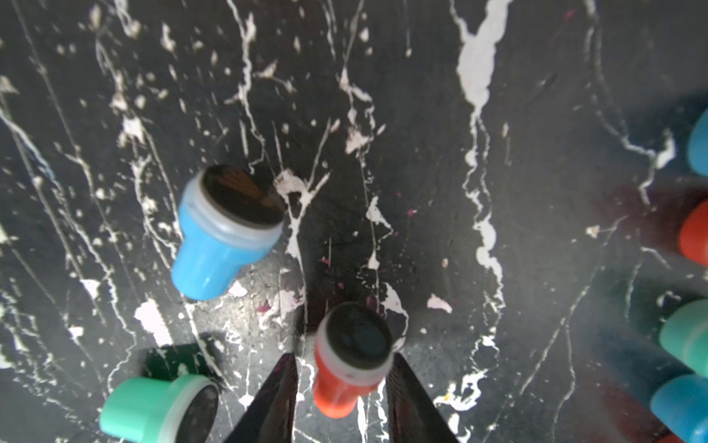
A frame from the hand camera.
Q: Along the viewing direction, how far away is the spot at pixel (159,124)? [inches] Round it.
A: 3 inches.
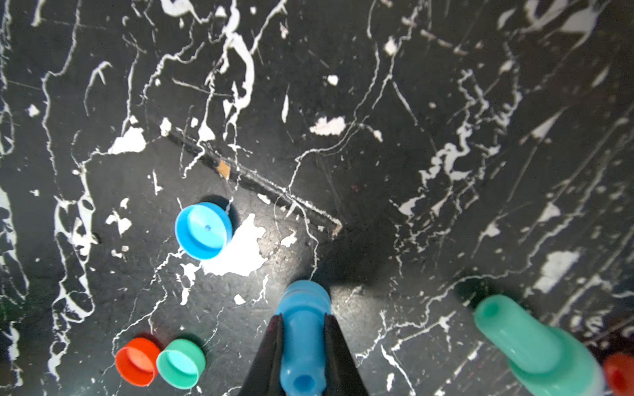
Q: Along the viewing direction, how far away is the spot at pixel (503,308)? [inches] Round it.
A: 3 inches.
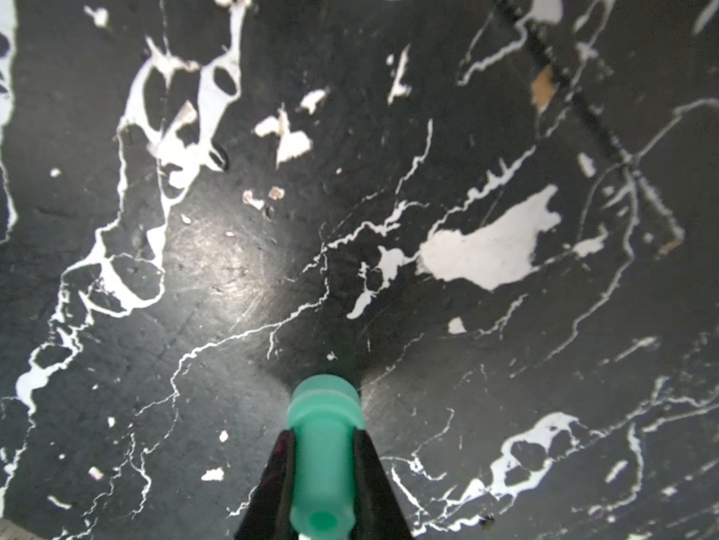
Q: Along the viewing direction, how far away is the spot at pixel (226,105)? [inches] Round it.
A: 3 inches.
